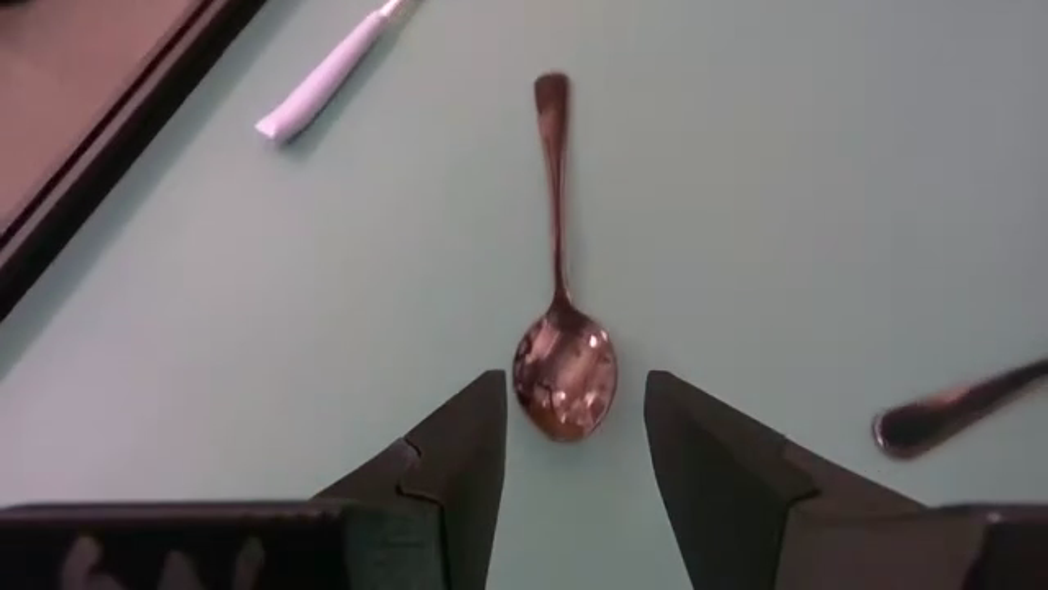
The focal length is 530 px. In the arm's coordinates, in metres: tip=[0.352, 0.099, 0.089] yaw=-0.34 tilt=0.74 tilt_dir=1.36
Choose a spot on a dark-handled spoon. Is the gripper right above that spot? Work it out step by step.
Dark-handled spoon: pixel (565, 366)
Spot straight below the gripper: (587, 442)
Error right in the image: about -0.006 m
Error up in the image: about 0.025 m
Image right, in the arm's axes = (cos(yaw), sin(yaw)) = (cos(-0.34), sin(-0.34)) = (0.943, -0.333)
Image up, in the arm's axes = (-sin(yaw), cos(yaw)) = (0.333, 0.943)
Move = error right * image right + error up * image up = -0.006 * (0.943, -0.333) + 0.025 * (0.333, 0.943) = (0.003, 0.026) m
New position = tip + move = (0.352, 0.099) + (0.003, 0.026) = (0.355, 0.125) m
Distance to move = sqrt(0.003^2 + 0.026^2) = 0.026 m
Lined up (within 0.02 m)? 0.026 >= 0.02, so no
